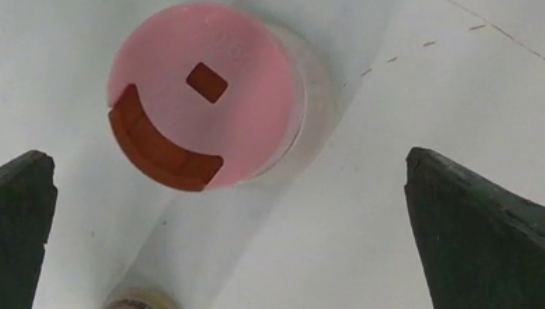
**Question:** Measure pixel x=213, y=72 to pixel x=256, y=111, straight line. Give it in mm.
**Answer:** 14 mm

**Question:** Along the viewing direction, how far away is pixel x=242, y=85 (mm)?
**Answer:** 142 mm

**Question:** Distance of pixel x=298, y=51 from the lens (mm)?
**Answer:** 245 mm

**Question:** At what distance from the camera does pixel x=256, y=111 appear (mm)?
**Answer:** 142 mm

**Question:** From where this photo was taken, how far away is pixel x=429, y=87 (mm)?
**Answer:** 240 mm

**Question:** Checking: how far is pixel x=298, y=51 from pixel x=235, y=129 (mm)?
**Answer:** 111 mm

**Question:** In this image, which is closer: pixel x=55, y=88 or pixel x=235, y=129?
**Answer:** Pixel x=235, y=129

